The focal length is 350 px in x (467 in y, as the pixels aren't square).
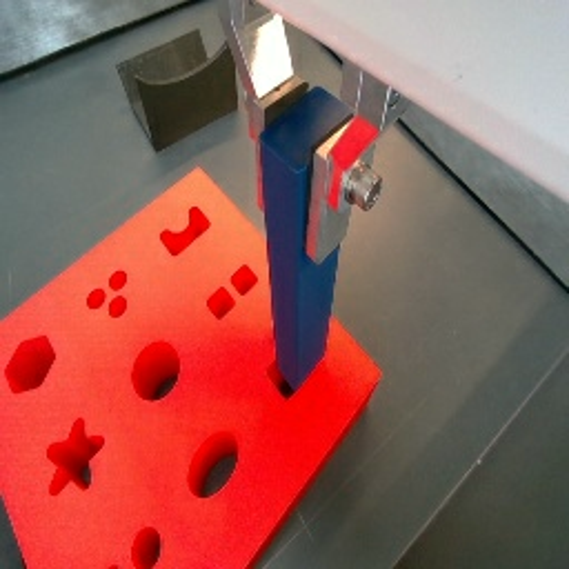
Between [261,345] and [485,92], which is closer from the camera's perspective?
[485,92]

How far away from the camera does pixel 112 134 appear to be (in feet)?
1.462

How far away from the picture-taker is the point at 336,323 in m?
0.275

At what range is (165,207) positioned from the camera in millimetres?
324

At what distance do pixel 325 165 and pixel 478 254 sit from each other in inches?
12.83

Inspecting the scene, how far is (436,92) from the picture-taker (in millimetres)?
66

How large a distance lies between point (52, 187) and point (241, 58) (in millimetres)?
388

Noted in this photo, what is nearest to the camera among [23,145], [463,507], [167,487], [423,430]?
[167,487]

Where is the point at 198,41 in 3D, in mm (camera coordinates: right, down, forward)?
(-111, -259, 485)

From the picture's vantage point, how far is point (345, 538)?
0.837ft

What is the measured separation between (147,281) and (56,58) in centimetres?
40.6

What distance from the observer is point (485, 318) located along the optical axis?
333 millimetres

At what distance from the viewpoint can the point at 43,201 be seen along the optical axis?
1.302 feet

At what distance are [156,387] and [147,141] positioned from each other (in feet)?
0.846

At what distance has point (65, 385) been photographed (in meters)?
0.252

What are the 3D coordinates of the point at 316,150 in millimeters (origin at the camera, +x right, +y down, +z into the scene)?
(13, -34, 115)

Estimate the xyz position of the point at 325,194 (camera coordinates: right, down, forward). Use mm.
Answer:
(16, -23, 113)

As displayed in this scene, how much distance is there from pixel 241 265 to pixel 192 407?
9.8cm

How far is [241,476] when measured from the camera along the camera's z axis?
0.227m

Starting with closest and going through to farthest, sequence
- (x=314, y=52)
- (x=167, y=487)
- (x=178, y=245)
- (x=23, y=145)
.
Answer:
(x=167, y=487) < (x=178, y=245) < (x=23, y=145) < (x=314, y=52)

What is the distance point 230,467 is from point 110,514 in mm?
88

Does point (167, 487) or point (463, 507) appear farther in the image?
point (463, 507)

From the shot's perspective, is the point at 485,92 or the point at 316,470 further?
the point at 316,470
